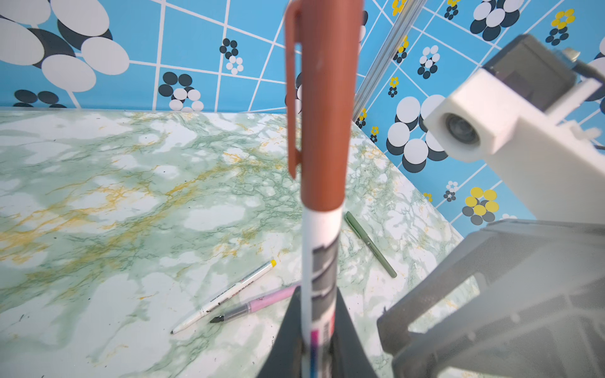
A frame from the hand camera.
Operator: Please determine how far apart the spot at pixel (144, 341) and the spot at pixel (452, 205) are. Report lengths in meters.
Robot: 0.714
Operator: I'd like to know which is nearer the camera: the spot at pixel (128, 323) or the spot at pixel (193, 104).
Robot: spot at pixel (128, 323)
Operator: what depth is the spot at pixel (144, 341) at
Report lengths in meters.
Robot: 0.205
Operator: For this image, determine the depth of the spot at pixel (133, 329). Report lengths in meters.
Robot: 0.207
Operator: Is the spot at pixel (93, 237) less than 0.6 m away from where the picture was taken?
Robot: Yes
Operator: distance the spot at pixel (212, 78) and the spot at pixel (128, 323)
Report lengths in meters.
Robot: 0.422
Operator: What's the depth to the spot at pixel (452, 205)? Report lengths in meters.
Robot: 0.624
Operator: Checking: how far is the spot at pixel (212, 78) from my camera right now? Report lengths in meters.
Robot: 0.459
